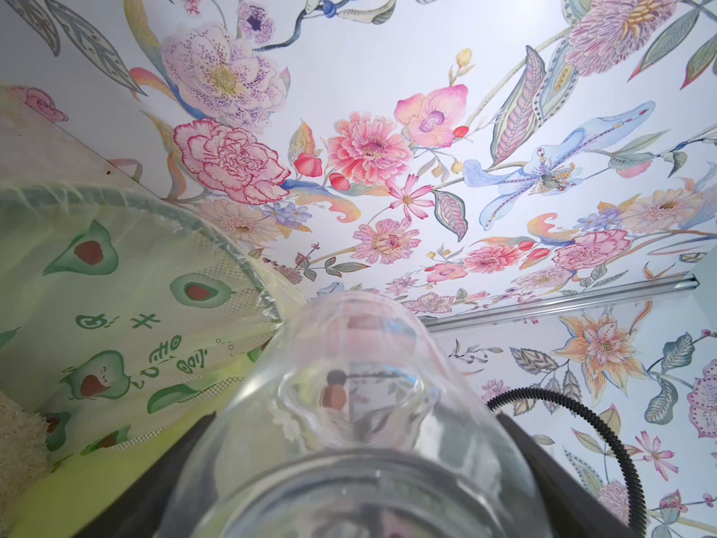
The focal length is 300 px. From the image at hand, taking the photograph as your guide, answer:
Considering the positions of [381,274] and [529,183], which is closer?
[529,183]

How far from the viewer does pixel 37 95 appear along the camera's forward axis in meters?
0.327

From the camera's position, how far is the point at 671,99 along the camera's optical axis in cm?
37.2

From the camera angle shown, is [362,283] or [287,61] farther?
[362,283]

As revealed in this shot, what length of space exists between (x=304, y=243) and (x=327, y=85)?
11.93 inches

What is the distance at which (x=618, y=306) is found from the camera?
0.832 m

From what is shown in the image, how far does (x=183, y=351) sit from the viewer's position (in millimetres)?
262

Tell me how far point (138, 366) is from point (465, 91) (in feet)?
1.403

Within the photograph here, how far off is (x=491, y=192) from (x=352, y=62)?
0.995 feet

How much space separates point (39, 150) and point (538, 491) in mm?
516

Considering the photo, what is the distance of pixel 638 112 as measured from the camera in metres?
0.384

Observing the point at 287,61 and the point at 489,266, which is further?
the point at 489,266

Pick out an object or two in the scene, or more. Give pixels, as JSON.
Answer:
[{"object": "clear glass jar", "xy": [349, 396]}]

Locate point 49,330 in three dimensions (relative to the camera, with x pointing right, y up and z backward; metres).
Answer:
(-0.212, -0.039, -0.206)

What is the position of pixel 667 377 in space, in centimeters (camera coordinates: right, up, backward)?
(74.7, -24.4, -73.6)

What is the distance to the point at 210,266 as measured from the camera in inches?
8.58

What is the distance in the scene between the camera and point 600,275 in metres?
0.772

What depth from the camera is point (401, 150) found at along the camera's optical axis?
0.415 meters
